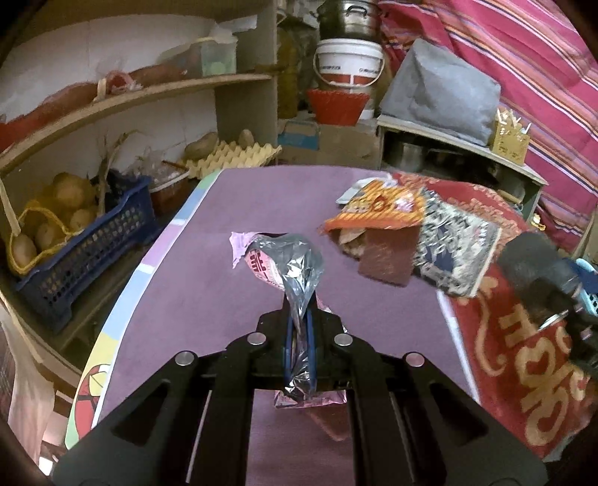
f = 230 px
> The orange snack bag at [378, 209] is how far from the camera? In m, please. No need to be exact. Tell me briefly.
The range from the camera to the orange snack bag at [378, 209] is 0.22m.
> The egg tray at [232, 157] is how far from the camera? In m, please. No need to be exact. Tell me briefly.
The range from the camera to the egg tray at [232, 157] is 0.68m.
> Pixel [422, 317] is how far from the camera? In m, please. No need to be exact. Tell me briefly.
The range from the camera to pixel [422, 317] is 0.20m.
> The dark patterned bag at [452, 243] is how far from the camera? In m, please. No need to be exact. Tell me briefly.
The range from the camera to the dark patterned bag at [452, 243] is 0.21m.
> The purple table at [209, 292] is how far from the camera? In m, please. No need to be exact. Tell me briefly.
The range from the camera to the purple table at [209, 292] is 0.22m.
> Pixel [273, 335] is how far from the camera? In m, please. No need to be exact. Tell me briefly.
The range from the camera to pixel [273, 335] is 0.08m.
